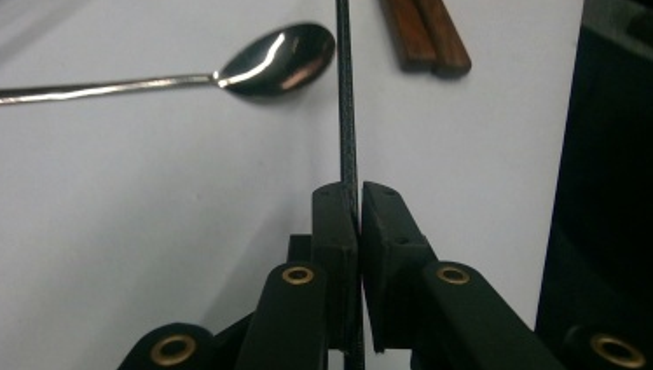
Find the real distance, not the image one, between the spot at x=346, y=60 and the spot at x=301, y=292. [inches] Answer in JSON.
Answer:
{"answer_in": 3.6}
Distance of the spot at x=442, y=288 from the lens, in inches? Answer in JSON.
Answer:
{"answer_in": 2.6}
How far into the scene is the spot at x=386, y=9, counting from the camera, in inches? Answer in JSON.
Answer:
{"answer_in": 7.8}
